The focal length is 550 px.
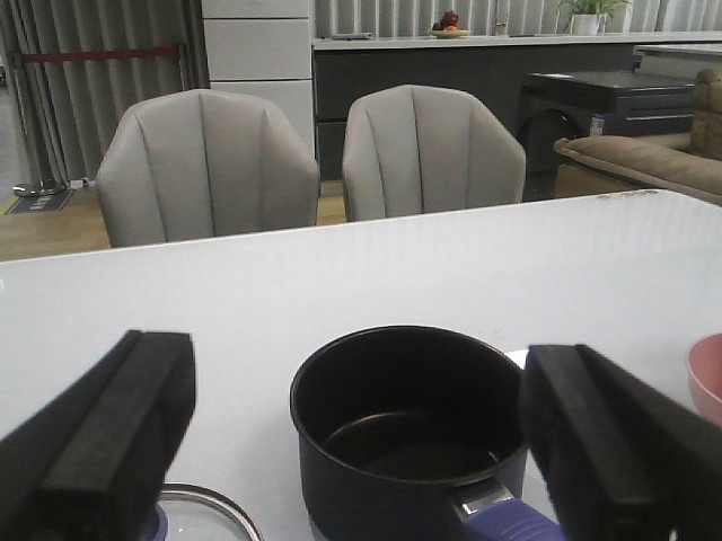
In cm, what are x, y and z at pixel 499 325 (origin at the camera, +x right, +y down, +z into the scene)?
(15.6, 9.1, 63.2)

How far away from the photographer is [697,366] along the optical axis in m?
0.479

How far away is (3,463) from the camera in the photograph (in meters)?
0.068

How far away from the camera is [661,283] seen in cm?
72.9

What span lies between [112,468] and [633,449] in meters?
0.071

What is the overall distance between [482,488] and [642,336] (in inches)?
15.29

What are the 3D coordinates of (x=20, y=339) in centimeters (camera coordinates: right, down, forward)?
(-37.1, 10.3, 60.6)

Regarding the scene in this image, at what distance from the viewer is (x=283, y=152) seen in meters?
1.291

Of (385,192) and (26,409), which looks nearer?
(26,409)

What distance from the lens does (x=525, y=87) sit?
96.12 inches

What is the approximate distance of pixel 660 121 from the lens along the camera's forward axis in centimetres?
197.4

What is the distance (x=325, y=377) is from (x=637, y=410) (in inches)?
14.41

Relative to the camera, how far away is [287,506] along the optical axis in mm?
400

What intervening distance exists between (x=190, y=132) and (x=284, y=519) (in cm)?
107.8

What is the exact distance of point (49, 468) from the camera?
68 mm

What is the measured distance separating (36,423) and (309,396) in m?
0.349

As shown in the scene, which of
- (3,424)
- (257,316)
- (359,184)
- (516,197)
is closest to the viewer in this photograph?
(3,424)

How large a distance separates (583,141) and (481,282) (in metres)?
1.337

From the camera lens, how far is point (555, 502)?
0.302 ft

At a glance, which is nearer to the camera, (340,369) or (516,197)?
(340,369)

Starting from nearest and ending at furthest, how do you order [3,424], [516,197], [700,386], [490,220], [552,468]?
[552,468] → [700,386] → [3,424] → [490,220] → [516,197]

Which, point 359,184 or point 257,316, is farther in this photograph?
point 359,184

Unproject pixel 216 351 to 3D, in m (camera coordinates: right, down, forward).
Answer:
(-0.154, 0.111, 0.585)
